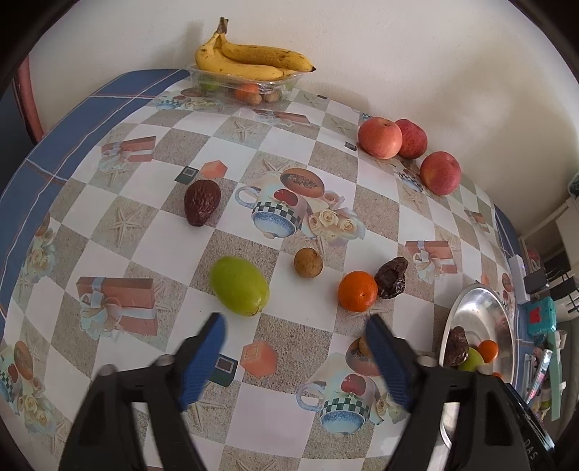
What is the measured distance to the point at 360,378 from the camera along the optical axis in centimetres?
17.8

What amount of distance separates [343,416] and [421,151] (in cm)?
42.1

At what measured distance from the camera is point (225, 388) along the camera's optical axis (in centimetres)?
14.9

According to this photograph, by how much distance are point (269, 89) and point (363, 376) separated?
1.318 feet

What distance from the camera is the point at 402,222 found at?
26.7 centimetres

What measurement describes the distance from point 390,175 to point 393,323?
0.222m

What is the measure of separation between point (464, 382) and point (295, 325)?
14.7 centimetres

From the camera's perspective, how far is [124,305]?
151 mm

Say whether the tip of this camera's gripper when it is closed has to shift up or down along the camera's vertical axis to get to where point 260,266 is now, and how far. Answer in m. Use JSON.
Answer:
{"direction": "up", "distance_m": 0.024}

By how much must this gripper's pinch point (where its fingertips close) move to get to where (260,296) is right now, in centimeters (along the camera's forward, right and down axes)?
(3.0, -2.4, -0.4)

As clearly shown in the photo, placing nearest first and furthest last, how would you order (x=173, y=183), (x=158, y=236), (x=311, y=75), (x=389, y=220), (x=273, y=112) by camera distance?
(x=158, y=236) → (x=173, y=183) → (x=389, y=220) → (x=273, y=112) → (x=311, y=75)

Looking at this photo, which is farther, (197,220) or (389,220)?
(389,220)

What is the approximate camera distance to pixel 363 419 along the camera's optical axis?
160 millimetres

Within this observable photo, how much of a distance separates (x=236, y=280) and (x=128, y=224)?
14.0 centimetres

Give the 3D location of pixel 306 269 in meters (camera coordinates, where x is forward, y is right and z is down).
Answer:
(0.191, 0.012, 0.012)

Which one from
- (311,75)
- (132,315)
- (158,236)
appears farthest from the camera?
(311,75)

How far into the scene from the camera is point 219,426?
0.437ft

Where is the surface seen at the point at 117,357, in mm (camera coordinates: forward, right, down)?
(131, -150, 88)

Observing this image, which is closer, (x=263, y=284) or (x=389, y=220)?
(x=263, y=284)

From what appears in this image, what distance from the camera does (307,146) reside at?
283mm

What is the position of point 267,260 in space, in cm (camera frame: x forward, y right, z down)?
(20.6, -2.4, 0.5)

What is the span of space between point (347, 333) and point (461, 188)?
441 mm

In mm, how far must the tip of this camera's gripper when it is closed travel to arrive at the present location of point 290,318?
61

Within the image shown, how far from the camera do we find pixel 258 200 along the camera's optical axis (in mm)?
229

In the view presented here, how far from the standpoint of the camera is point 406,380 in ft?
0.203

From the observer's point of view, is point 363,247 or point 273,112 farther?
point 273,112

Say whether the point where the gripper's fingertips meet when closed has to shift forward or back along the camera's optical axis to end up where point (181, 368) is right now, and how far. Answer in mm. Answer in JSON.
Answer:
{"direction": "back", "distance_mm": 65}
